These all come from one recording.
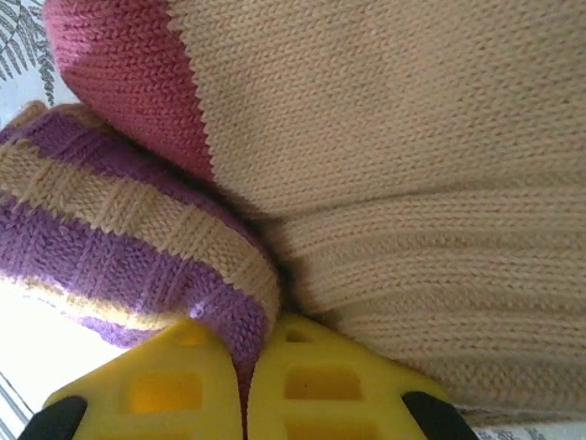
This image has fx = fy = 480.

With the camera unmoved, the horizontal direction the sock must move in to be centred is right.
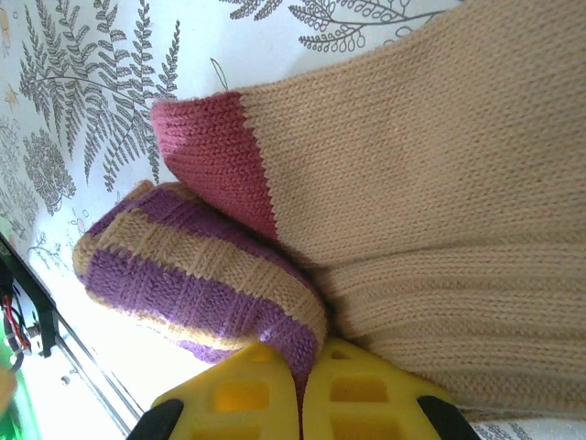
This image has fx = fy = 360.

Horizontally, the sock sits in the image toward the left.
